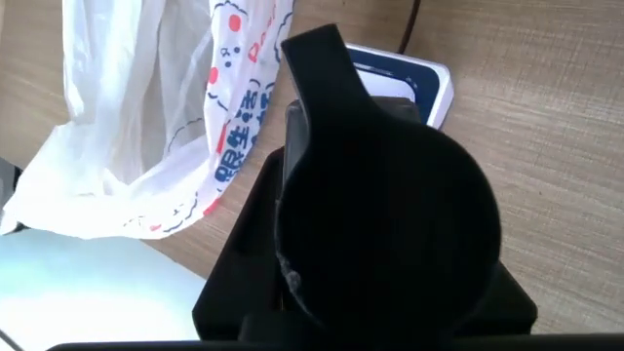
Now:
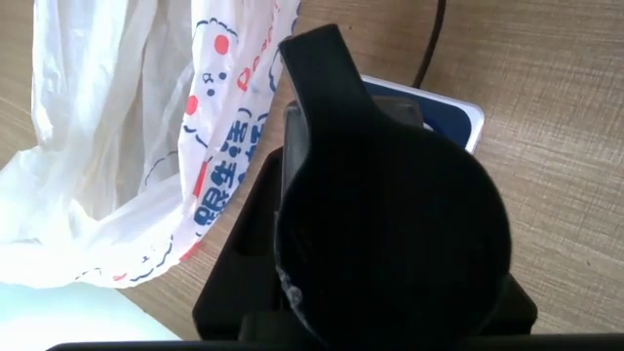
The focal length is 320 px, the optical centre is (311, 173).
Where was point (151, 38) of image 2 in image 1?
[165, 19]
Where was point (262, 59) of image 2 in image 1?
[268, 35]
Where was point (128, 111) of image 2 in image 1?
[147, 87]
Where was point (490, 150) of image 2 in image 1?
[464, 105]
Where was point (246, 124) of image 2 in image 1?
[256, 92]
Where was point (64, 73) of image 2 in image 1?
[91, 55]
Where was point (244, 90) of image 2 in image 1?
[254, 62]
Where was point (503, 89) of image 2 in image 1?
[474, 52]
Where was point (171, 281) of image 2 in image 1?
[196, 234]
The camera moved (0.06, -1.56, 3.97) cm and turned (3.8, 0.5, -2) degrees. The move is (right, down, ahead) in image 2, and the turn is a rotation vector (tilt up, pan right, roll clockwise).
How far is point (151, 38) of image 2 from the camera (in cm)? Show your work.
In image 1: (165, 19)
Lens distortion: small
Without the rotation = (165, 19) rotated by (-3.8, -0.5, 2) degrees = (171, 39)
Parallax in x = 171 - 151 = 20 px
Pixels from centre = 171 - 311 = -140 px
Depth = (focal length * move right - pixels from centre * move ahead) / parallax = (320 * 0.06 - (-140) * 3.97) / 20 = (19.2 - (-555.8)) / 20 = 575 / 20 = 28.8 cm
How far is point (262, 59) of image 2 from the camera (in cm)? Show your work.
In image 1: (268, 35)
Lens distortion: small
Without the rotation = (268, 35) rotated by (-3.8, -0.5, 2) degrees = (271, 58)
Parallax in x = 271 - 262 = 9 px, too small to triangulate
Estimated depth: about 21.3 cm
